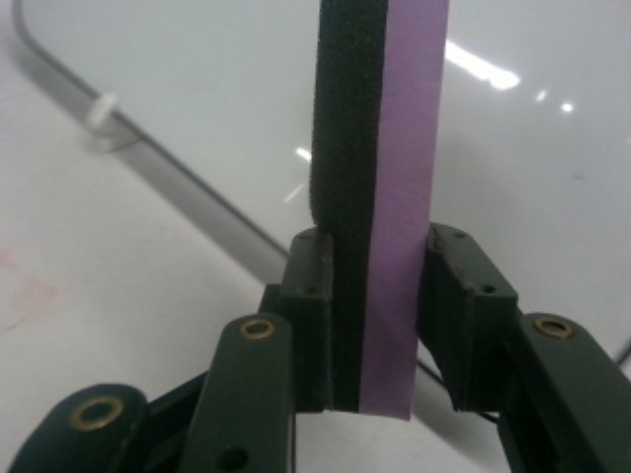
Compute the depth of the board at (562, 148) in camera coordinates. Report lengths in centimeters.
It's 16.1 cm away.
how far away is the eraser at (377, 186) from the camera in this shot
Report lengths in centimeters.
The eraser at (377, 186) sits about 8.9 cm away.
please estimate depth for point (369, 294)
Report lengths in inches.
Maybe 3.7 in.
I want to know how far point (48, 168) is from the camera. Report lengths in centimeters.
Roughly 25.6 cm.
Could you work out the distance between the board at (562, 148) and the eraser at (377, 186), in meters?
Just about 0.112 m.
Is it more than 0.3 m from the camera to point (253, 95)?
No.
